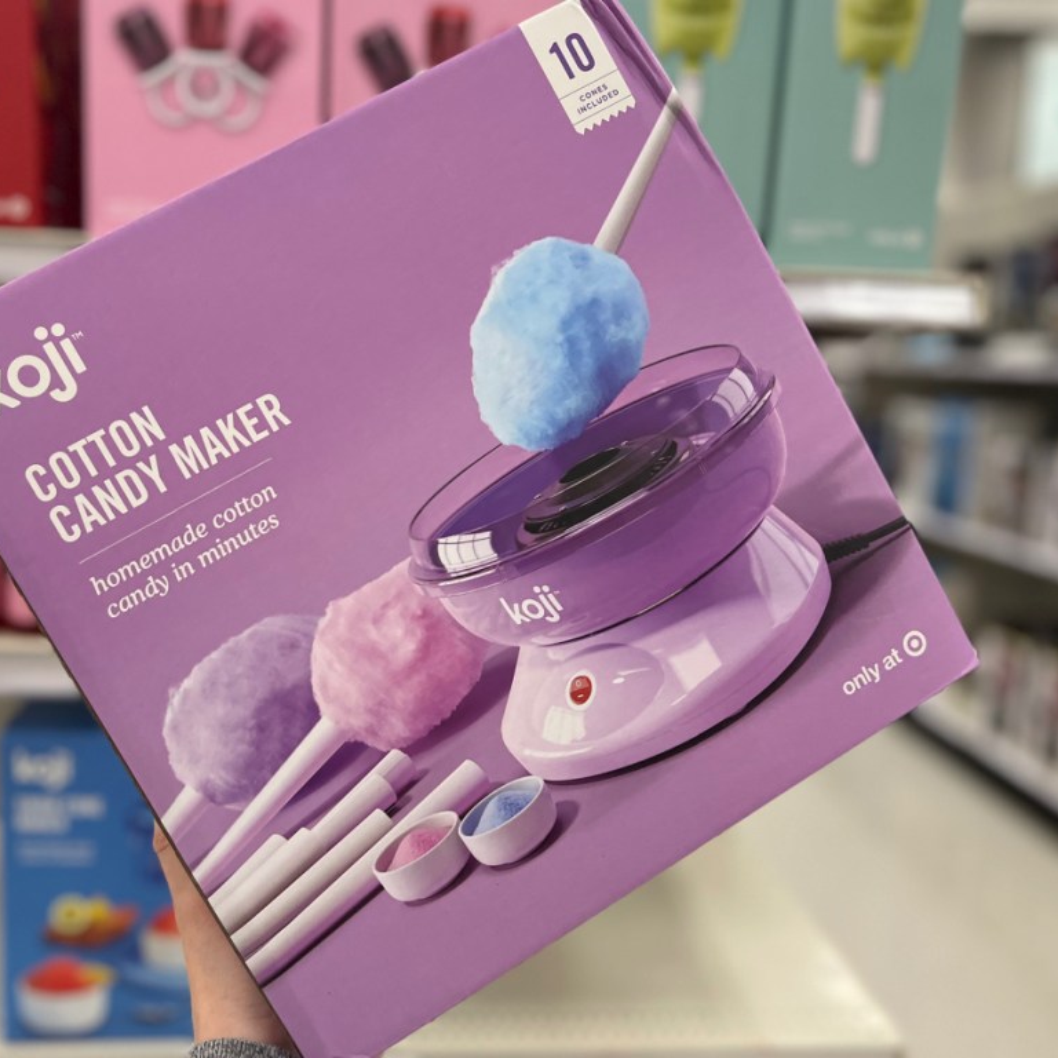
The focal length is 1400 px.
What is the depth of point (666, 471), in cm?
61.8
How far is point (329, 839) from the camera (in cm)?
63.6
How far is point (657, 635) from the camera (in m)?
0.635
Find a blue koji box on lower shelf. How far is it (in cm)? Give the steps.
Pixel: (83, 889)
Edges: (46, 703), (108, 1036)
Apparent size = √((108 - 46)² + (1036 - 703)²) = 339 px
Real size ≈ 25.0 cm
Depth = focal length · real size / apparent size = 1400 · 25.0 / 339 = 103.2 cm
